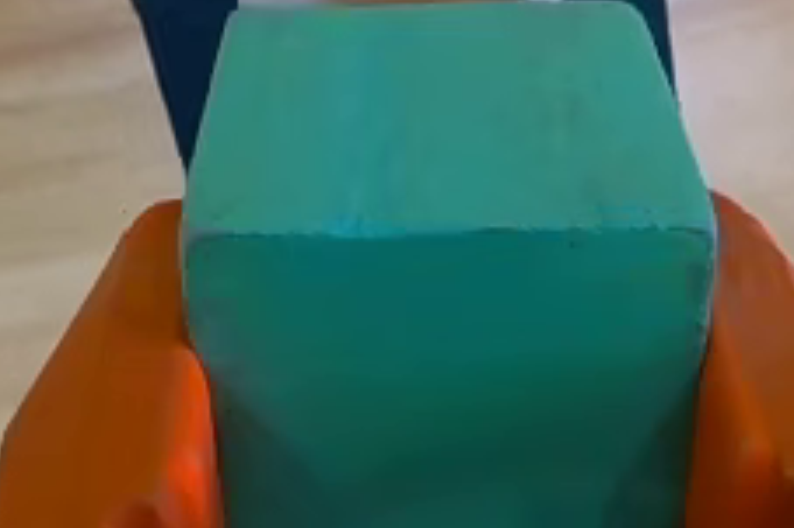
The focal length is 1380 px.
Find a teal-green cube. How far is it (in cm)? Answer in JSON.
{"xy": [445, 246], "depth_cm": 11.4}
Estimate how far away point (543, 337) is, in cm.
11.8
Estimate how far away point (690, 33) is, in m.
0.274
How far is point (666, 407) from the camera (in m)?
0.121
